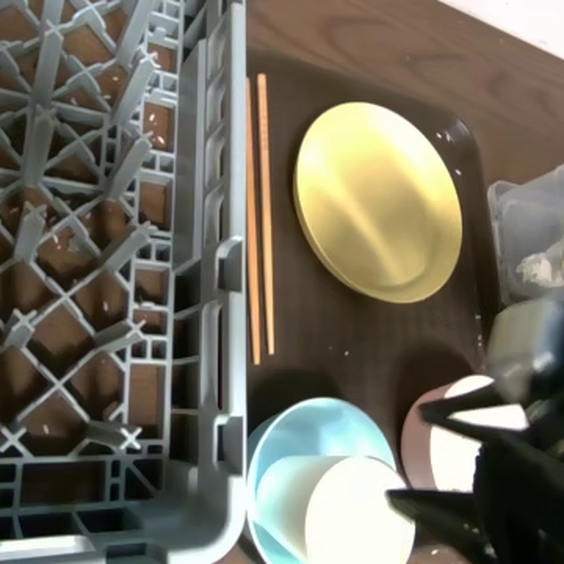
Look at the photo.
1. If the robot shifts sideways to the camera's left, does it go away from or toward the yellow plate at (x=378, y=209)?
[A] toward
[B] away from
[B]
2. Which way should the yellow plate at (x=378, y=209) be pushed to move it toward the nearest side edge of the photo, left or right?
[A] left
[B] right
[B]
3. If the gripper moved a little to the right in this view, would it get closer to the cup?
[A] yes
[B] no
[A]
